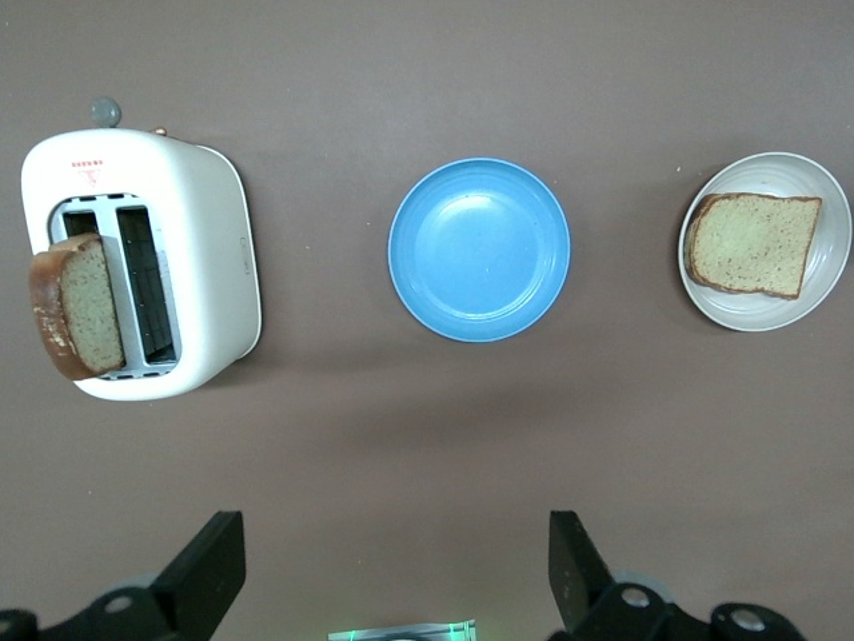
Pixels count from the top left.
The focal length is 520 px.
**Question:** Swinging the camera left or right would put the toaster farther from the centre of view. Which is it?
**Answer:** right

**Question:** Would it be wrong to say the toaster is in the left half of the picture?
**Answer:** no

